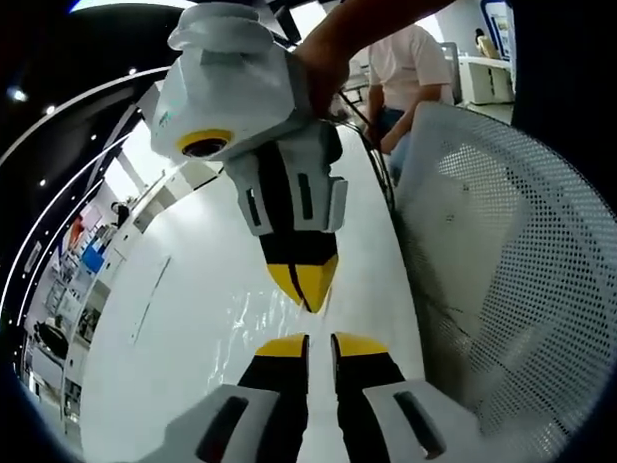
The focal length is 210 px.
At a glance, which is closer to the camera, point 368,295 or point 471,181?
point 471,181

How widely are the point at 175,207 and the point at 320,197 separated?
105.7 cm

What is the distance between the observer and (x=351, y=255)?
0.270m

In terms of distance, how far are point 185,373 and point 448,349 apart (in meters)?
0.349

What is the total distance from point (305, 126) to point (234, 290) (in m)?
0.285

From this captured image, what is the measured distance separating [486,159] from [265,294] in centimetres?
30.4

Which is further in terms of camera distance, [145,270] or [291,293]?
[145,270]

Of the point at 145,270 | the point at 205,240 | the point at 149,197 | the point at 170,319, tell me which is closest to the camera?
the point at 170,319

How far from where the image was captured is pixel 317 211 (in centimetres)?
12.0

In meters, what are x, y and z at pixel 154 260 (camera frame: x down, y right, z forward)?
(0.096, -0.529, 0.578)

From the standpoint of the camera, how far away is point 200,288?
0.357 metres

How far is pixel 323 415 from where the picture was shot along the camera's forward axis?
0.467 ft

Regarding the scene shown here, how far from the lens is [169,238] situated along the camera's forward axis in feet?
2.105

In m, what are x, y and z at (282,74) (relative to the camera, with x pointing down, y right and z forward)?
(-0.067, -0.012, 0.071)

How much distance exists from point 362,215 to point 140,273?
76.5 centimetres

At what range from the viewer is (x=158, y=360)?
10.36 inches

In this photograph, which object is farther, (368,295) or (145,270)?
(145,270)

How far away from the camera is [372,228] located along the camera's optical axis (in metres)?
0.289

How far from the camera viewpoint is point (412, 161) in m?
0.230

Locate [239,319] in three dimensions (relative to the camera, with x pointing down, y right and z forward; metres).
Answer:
(0.124, -0.099, 0.270)

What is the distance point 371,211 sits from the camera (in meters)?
0.312

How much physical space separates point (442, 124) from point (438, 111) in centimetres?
1.7

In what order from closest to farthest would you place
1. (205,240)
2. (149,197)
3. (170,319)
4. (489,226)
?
(489,226) < (170,319) < (205,240) < (149,197)
